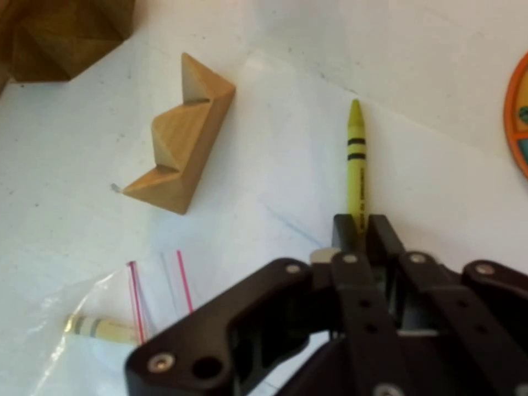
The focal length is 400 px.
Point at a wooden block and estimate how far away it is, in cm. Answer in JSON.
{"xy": [185, 128], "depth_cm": 16.6}
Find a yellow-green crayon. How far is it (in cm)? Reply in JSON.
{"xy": [356, 122], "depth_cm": 17.6}
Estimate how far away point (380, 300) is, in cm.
10.0
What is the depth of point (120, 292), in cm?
17.9
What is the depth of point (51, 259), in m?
0.182
